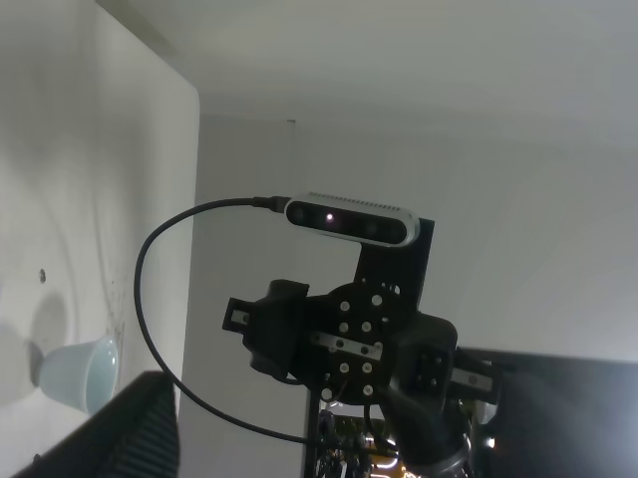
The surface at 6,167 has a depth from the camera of 0.36 m.
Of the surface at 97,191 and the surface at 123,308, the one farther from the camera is the surface at 123,308.
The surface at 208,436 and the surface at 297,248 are 0.43 m apart.
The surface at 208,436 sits 1.26 m from the camera.
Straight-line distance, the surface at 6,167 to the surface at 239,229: 0.92 m.
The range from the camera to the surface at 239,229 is 1.27 m.
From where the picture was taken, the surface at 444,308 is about 1.34 m away.
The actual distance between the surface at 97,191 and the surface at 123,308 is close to 0.13 m.
